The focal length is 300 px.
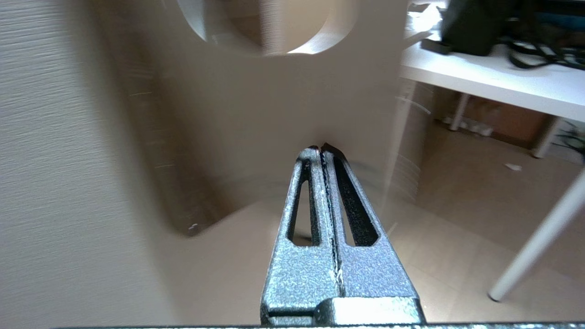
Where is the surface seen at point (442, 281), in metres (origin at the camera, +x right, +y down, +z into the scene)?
(0.541, 0.405, 1.075)

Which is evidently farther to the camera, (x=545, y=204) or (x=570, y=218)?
(x=545, y=204)

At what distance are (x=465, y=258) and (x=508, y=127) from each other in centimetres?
93.4

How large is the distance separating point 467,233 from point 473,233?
0.027 m

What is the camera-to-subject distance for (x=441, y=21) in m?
0.849

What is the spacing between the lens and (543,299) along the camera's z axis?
3.341 ft

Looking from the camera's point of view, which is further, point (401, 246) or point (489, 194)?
point (489, 194)

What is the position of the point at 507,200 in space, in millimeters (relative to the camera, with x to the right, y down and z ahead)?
(999, 141, 1375)

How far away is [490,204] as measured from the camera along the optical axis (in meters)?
1.355

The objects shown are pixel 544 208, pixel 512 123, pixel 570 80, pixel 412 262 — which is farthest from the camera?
pixel 512 123

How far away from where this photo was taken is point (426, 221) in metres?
1.282

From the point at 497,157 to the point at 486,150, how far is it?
68 millimetres

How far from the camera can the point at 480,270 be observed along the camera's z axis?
43.41 inches

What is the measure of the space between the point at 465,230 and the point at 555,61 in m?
0.723

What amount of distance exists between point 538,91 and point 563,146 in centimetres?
146.6

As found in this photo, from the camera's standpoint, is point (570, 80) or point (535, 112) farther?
point (535, 112)

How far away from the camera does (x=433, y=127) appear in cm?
182.0

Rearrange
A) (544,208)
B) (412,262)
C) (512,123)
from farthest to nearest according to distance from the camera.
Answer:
(512,123) > (544,208) > (412,262)

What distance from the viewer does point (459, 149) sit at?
166.5 centimetres

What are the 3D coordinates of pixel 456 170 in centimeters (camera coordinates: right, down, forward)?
(84.4, 0.2, 152.7)

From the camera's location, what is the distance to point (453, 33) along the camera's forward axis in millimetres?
803

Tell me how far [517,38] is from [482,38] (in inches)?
6.32

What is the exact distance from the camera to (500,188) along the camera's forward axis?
56.33 inches
